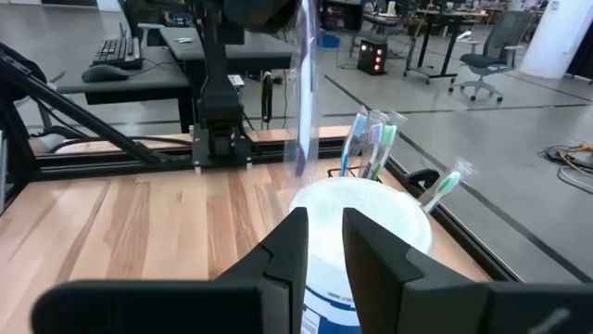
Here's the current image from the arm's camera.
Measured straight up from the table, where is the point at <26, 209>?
0 mm.
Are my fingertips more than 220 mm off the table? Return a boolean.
True.
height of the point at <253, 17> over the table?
329 mm.
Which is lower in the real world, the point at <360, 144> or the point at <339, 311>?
The point at <360, 144>.
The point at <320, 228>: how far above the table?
219 mm.
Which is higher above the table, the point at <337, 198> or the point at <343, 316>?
The point at <337, 198>.
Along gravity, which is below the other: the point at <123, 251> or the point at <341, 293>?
The point at <123, 251>.
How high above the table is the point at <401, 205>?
218 mm.
